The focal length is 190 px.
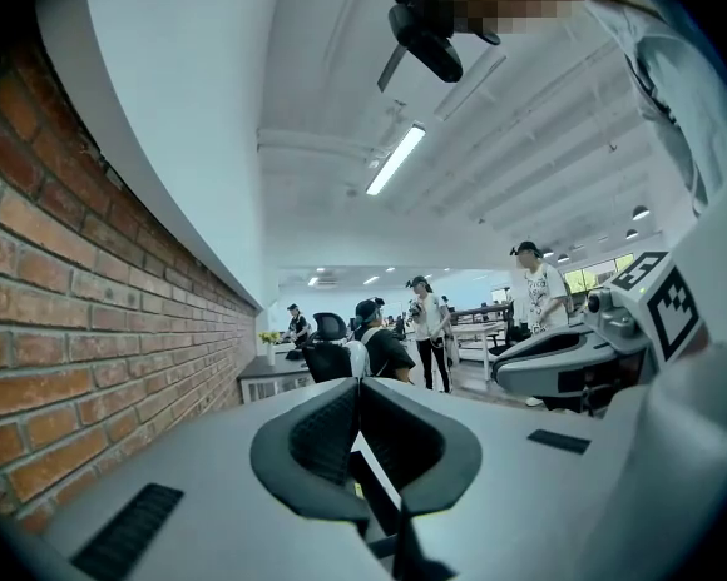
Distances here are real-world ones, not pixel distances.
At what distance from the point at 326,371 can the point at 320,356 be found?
0.109 m

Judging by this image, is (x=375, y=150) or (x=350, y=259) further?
(x=350, y=259)

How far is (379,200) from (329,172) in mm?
1590

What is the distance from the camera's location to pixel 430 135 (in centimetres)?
218.4

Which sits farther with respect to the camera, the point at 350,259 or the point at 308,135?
the point at 350,259

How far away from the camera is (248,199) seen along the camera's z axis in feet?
4.457

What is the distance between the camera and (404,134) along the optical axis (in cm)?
166.2

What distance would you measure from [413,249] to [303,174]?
285.5 cm

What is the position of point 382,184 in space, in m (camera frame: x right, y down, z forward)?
(0.285, -1.520, 2.503)

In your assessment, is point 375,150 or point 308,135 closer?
point 308,135

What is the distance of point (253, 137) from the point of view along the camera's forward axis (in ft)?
3.911

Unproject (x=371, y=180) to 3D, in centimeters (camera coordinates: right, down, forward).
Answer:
(12.4, -157.3, 249.0)

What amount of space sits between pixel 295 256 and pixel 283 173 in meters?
1.396

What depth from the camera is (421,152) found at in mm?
2512

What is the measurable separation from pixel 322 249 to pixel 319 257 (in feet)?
0.535

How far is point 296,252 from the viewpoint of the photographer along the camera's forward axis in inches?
126.89

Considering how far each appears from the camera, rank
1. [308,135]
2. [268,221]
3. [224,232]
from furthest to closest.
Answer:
[268,221] → [308,135] → [224,232]

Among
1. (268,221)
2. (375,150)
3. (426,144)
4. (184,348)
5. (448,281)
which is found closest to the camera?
(184,348)

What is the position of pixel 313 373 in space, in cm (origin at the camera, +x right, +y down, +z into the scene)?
(-36.2, 61.7, 130.6)

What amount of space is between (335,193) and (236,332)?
2686 mm

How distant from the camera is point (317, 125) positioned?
5.845 ft

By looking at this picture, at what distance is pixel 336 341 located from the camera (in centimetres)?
116.1

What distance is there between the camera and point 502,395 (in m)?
1.883
